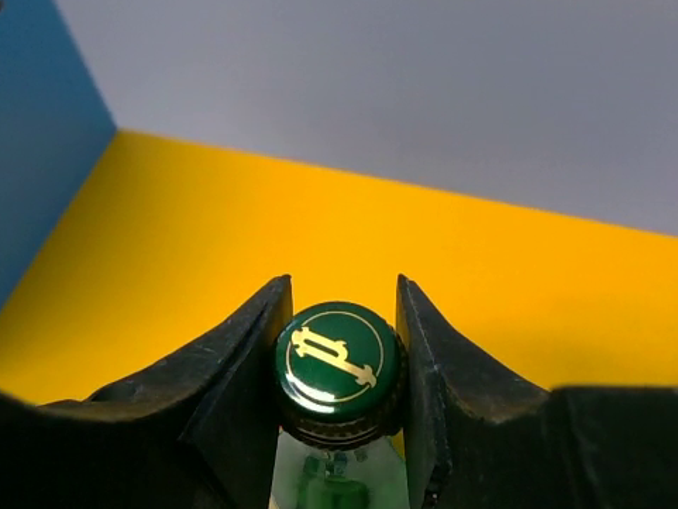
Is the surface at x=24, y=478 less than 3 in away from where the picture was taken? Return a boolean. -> true
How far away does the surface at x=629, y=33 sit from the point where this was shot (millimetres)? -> 234 mm
